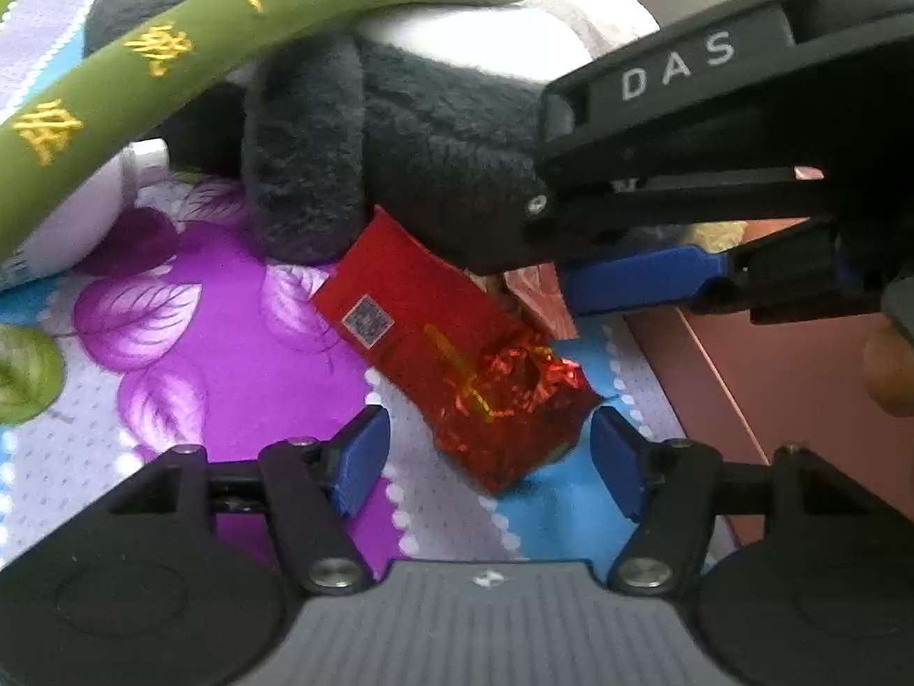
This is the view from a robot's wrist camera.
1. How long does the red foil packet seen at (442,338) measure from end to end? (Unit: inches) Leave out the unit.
4
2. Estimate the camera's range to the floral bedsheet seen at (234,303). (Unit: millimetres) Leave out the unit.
168
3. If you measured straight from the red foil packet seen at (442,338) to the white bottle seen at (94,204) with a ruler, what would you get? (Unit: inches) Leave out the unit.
5
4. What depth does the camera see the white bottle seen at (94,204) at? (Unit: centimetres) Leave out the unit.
13
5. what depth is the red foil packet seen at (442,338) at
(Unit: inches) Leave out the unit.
7
